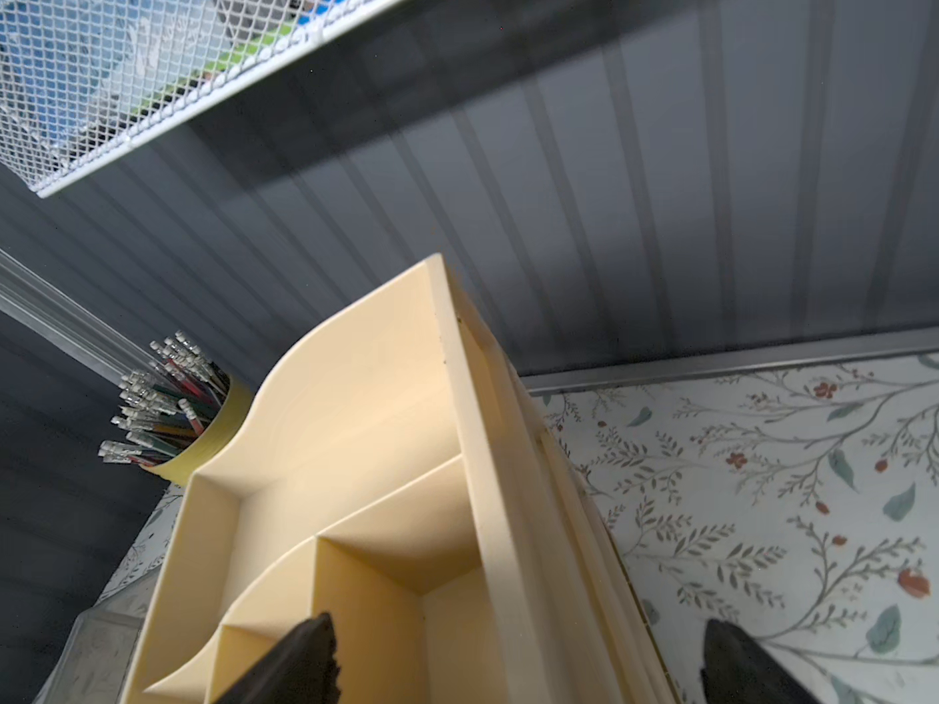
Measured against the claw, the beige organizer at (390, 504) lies left.
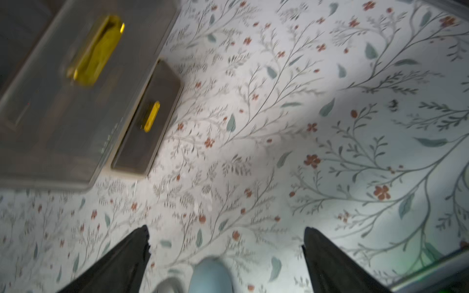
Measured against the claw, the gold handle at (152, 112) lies left.
